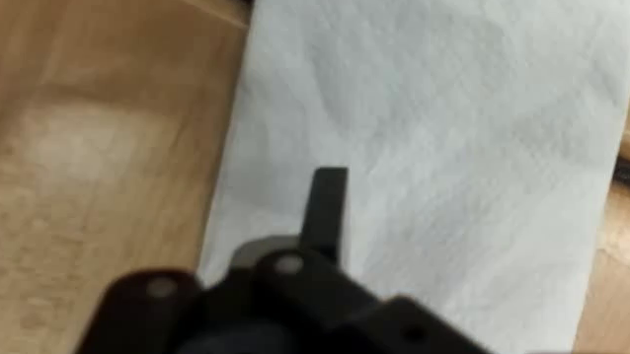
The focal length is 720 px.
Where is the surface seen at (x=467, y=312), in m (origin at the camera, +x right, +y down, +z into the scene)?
(0.039, 0.035, 0.186)

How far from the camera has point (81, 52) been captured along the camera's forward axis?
165 mm

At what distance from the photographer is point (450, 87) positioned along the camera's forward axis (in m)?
0.17

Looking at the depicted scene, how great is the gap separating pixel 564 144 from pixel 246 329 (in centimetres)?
10.0

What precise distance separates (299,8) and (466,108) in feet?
0.15

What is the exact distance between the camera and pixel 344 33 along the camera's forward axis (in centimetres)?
16.7

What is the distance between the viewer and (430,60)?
0.17 m

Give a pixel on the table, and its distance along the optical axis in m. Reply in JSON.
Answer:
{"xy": [68, 192], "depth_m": 0.174}

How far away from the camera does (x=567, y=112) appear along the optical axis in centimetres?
17.3

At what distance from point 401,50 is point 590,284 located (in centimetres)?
8.9

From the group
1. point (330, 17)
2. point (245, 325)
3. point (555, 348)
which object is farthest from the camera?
point (555, 348)

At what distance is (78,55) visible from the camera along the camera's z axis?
0.17 metres

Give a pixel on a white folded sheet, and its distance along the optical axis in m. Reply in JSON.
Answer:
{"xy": [454, 45], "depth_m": 0.168}

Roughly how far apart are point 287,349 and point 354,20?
8.1 cm

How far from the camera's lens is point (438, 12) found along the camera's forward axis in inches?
6.50

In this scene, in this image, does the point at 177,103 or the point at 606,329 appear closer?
the point at 177,103

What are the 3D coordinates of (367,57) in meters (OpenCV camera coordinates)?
(0.012, -0.028, 0.169)

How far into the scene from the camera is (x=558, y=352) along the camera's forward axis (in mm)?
194

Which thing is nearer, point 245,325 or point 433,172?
point 245,325
